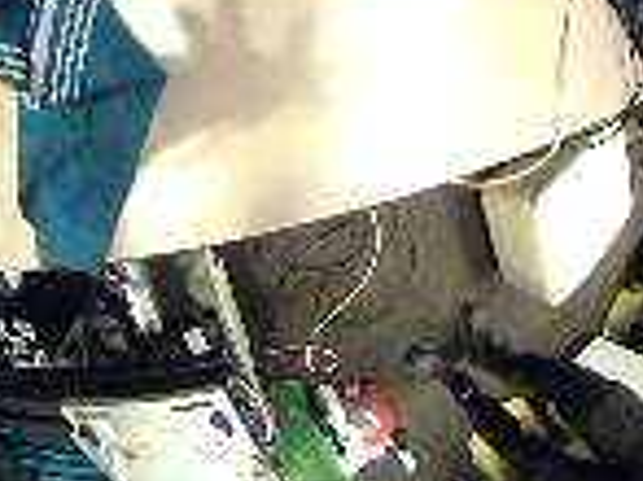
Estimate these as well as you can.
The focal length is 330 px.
Prompt: Give a pixel on the floor, and its distance along the optical axis in cm.
Response: 312,286, 112.0 centimetres

Prompt: Is the spot at pixel 137,72 further back in the scene than the spot at pixel 496,133? (Y/N)
Response: N

Prompt: How much distance separates the camera from the white table located at 417,10?
Response: Around 23.0 centimetres.

